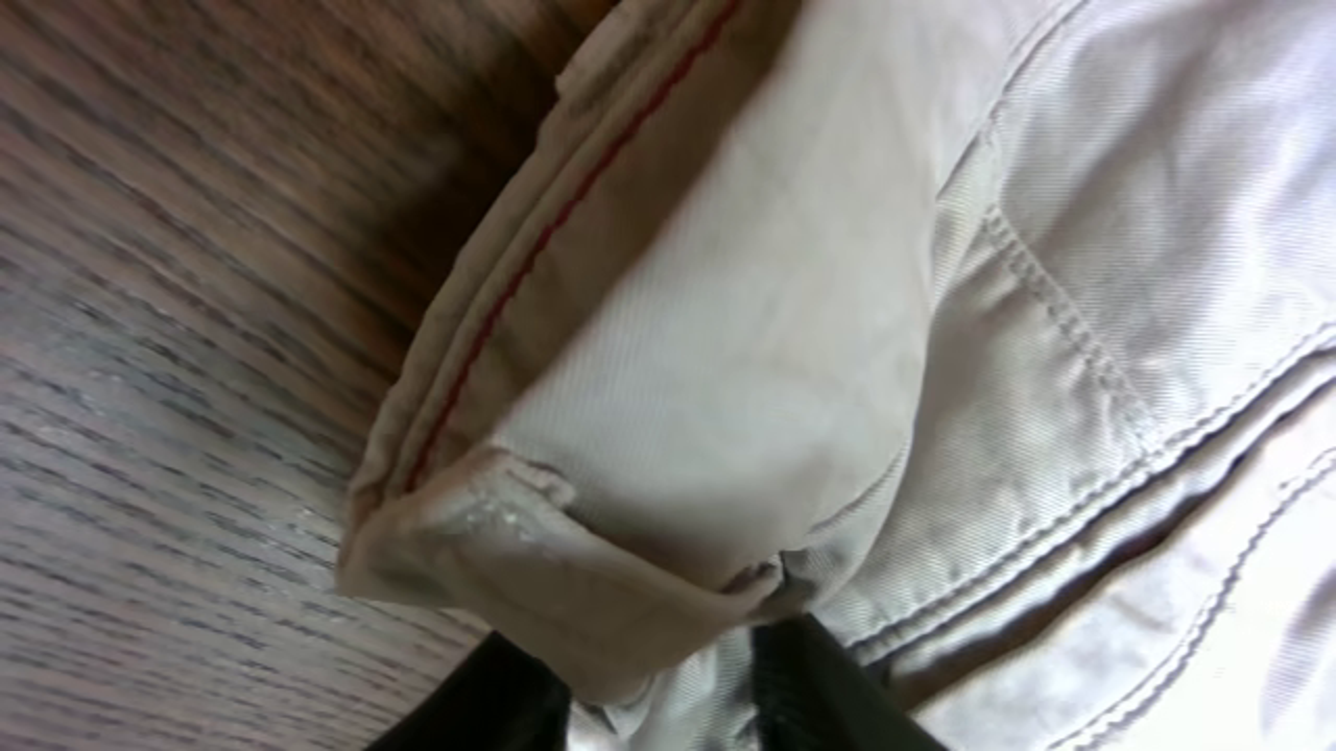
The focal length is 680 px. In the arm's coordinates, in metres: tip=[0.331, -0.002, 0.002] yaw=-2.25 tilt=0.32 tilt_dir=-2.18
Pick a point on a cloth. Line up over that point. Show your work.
Cloth: pixel (1013, 451)
Where the gripper would land: (644, 574)
Gap right in the image ≈ 0.063 m
Gap up in the image ≈ 0.012 m
Image right, in the arm's axes = (cos(yaw), sin(yaw)) = (cos(-2.25), sin(-2.25)) = (-0.628, -0.778)
Image up, in the arm's axes = (-sin(yaw), cos(yaw)) = (0.778, -0.628)
Move = gap right · image right + gap up · image up = 0.063 · (-0.628, -0.778) + 0.012 · (0.778, -0.628) = (-0.030, -0.057) m
Target = tip + move = (0.331, -0.002) + (-0.030, -0.057) = (0.301, -0.059) m
Length of the move = √((-0.030)² + (-0.057)²) = 0.064 m
Lined up already (within 0.02 m)? 0.064 ≥ 0.02, so no
